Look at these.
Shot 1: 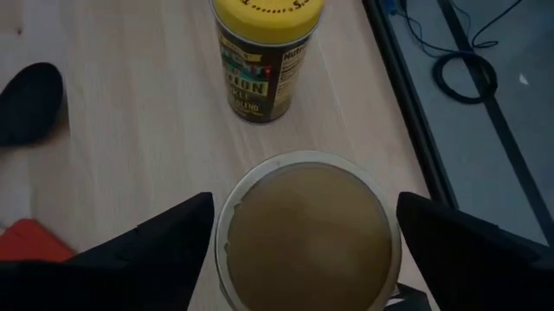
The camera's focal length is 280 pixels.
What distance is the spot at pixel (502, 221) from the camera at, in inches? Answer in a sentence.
In this image, the depth of the spot at pixel (502, 221) is roughly 46.5 in.

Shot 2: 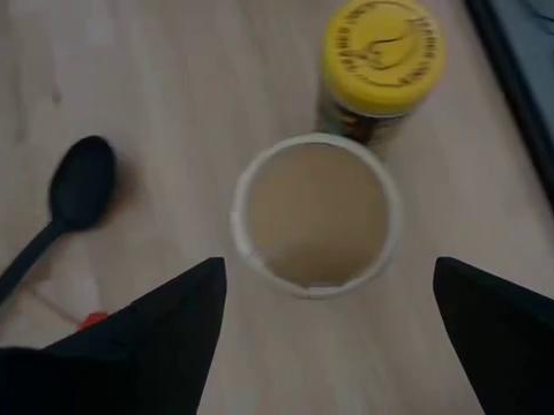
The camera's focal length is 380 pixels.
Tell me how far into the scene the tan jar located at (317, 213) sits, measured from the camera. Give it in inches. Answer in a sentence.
Along the camera's viewing axis, the tan jar located at (317, 213) is 5.4 in out.

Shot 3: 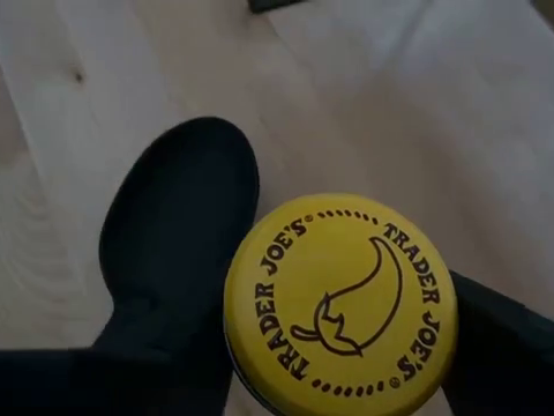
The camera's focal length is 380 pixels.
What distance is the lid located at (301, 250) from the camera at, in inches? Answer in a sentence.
By my estimate, the lid located at (301, 250) is 3.3 in from the camera.

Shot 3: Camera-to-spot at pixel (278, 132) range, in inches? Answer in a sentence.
The spot at pixel (278, 132) lies at roughly 9.6 in from the camera.

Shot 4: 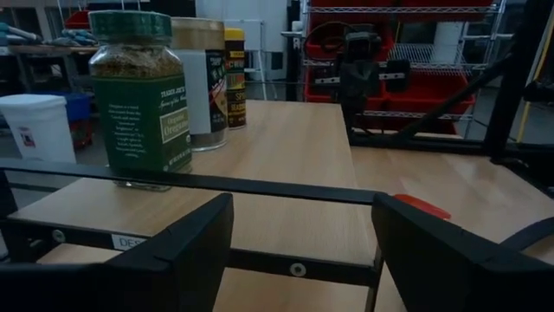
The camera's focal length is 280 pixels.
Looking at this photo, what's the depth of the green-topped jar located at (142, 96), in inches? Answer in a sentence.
In camera coordinates, the green-topped jar located at (142, 96) has a depth of 6.4 in.

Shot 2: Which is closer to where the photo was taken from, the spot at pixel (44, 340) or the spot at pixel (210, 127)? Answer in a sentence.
Between the spot at pixel (44, 340) and the spot at pixel (210, 127), the one closer to the camera is the spot at pixel (210, 127).

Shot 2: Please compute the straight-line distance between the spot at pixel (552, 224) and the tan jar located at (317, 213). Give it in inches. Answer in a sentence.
As the crow flies, the spot at pixel (552, 224) to the tan jar located at (317, 213) is 14.1 in.

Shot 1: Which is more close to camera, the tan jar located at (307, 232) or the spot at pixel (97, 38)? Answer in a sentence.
In the comparison between the tan jar located at (307, 232) and the spot at pixel (97, 38), the closer to the camera is the tan jar located at (307, 232).

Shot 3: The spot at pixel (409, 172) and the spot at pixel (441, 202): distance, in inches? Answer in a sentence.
Measured in 3D, the distance from the spot at pixel (409, 172) to the spot at pixel (441, 202) is 1.1 in.

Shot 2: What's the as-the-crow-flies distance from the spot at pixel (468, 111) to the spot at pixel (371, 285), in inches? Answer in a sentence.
The segment joining the spot at pixel (468, 111) and the spot at pixel (371, 285) has a length of 10.7 in.

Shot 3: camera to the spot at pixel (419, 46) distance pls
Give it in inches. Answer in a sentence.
The camera sees the spot at pixel (419, 46) at a depth of 11.3 in.

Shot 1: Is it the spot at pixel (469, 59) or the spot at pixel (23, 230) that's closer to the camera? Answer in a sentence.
Of the spot at pixel (469, 59) and the spot at pixel (23, 230), the lower depth value goes to the spot at pixel (23, 230).

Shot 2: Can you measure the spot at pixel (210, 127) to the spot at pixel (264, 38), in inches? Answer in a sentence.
Measured point to point, the spot at pixel (210, 127) and the spot at pixel (264, 38) are 3.0 in apart.

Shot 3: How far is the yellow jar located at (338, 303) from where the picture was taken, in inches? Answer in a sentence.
The depth of the yellow jar located at (338, 303) is 3.1 in.

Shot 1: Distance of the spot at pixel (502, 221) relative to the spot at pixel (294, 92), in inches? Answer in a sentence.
Going straight from the spot at pixel (294, 92) to the spot at pixel (502, 221) covers 54.1 in.

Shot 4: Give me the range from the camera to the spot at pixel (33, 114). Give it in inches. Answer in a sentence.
The spot at pixel (33, 114) sits 86.7 in from the camera.

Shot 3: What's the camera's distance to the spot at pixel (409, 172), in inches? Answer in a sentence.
The spot at pixel (409, 172) sits 9.6 in from the camera.

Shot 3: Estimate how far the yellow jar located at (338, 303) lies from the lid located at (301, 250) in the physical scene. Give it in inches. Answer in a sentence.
The estimated distance from the yellow jar located at (338, 303) to the lid located at (301, 250) is 0.5 in.

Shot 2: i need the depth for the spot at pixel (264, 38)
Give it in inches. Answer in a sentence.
The spot at pixel (264, 38) has a depth from the camera of 10.7 in.

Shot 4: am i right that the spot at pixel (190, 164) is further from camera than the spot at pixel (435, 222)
Yep

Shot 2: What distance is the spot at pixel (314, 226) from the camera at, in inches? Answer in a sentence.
From the lens, the spot at pixel (314, 226) is about 5.4 in away.

